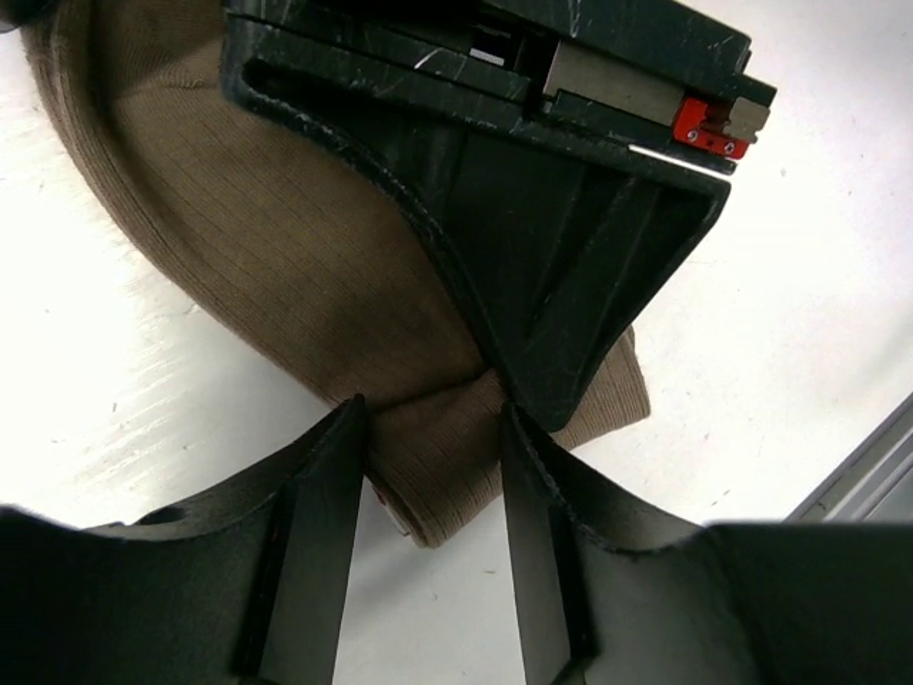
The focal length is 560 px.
Prompt: Find the depth of the brown sock. Round it.
Response: Roughly 16 centimeters.

Prompt: Is the brown sock positioned to the left or right of the gripper in this frame?
Response: Pretty sure it's left.

